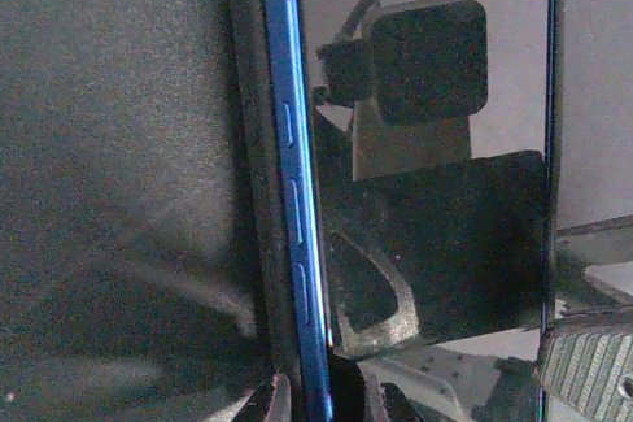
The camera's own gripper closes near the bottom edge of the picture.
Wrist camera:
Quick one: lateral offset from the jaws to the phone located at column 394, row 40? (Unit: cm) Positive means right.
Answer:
+1.2
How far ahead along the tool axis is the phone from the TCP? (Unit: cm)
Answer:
2.4
